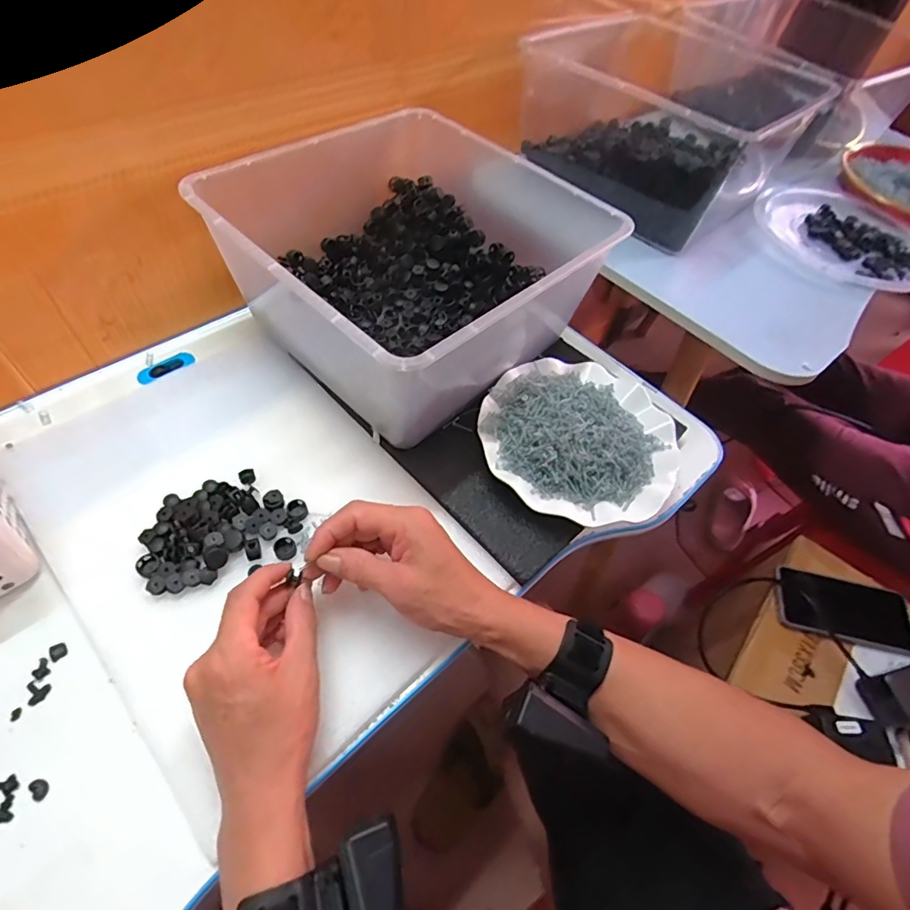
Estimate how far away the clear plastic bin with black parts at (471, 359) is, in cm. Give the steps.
Endpoints: (199, 171), (461, 411)
True span: about 35.2 cm
Apparent span = sqrt((461 - 199)^2 + (411 - 171)^2) = 355 px
Focal length: about 520 px
Distance from the camera = focal length * true span / apparent span = 520 * 35.2 / 355 = 51.6 cm
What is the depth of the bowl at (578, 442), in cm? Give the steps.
Endpoints: (480, 442), (678, 442)
True span: about 18.2 cm
Apparent span = 678 - 480 = 198 px
Distance from the camera = focal length * true span / apparent span = 520 * 18.2 / 198 = 47.8 cm
